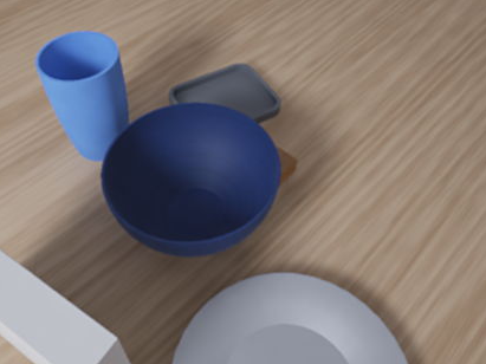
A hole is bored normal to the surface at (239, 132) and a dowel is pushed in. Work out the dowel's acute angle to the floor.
16°.
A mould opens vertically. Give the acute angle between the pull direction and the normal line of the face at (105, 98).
89°.
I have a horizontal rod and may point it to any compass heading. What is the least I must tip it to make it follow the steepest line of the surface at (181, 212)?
0°.
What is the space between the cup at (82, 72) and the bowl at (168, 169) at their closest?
0.031 m.
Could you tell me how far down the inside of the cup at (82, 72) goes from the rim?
0.124 m.
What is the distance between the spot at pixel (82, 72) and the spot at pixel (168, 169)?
0.151 m.
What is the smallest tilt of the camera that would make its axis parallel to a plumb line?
36°.
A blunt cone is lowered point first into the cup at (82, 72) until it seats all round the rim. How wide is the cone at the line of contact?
0.078 m.
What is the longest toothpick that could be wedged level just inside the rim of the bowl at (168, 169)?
0.167 m.
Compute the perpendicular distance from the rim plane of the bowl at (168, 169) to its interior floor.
0.082 m.
